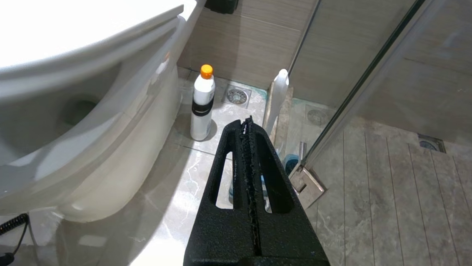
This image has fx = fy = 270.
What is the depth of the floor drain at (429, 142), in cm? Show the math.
Physical size ≈ 8.8 cm
Opposite edges: (419, 140), (444, 146)
Size in the image = √((444 − 419)² + (146 − 140)²) = 26 px
Distance = focal length × physical size ÷ size in the image = 270 × 8.8 ÷ 26 = 91.4 cm
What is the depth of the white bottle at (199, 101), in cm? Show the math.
Physical size ≈ 5.9 cm
Opposite edges: (192, 101), (213, 103)
Size in the image = √((213 − 192)² + (103 − 101)²) = 21 px
Distance = focal length × physical size ÷ size in the image = 270 × 5.9 ÷ 21 = 75.9 cm
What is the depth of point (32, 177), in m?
0.351
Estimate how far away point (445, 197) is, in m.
0.859
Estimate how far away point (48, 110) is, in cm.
61.5
